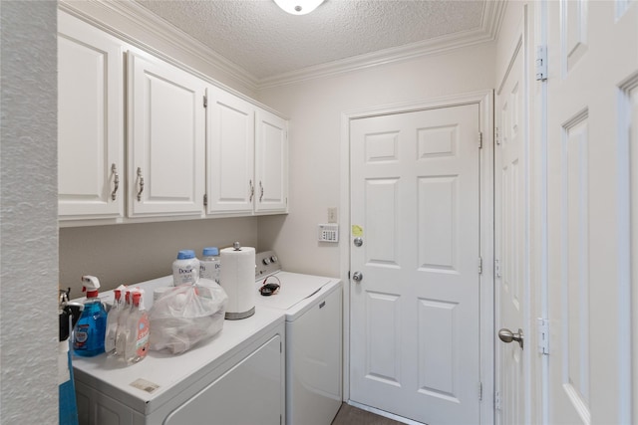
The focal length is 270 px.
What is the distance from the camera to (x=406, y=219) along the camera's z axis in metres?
1.89

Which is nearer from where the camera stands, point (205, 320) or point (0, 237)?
point (0, 237)

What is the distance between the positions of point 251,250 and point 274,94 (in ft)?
5.23

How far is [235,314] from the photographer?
129cm

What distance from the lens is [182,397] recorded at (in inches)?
34.4

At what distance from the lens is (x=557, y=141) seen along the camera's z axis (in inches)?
27.8

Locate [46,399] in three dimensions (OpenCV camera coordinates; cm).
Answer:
(-36, 25, 36)

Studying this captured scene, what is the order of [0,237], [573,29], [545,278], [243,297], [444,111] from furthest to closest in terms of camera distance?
[444,111] > [243,297] > [545,278] > [573,29] > [0,237]

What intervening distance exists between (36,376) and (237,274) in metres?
0.93

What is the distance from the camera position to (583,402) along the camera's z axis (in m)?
0.56

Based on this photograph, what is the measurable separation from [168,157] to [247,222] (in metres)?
1.08

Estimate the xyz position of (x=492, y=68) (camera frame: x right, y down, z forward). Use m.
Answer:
(1.08, -0.89, 1.68)

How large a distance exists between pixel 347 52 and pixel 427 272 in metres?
1.64

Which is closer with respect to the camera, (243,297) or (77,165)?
(77,165)

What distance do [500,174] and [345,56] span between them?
1.33 meters

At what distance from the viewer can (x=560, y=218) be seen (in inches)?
26.6

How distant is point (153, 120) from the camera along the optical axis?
4.15 ft

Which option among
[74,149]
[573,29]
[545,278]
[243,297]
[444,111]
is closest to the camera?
[573,29]

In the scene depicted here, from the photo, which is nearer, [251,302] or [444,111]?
[251,302]

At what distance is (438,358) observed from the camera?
181cm

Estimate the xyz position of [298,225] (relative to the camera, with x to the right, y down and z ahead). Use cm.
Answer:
(-17, 11, 226)

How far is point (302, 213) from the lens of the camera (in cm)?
225

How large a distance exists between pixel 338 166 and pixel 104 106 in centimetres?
144
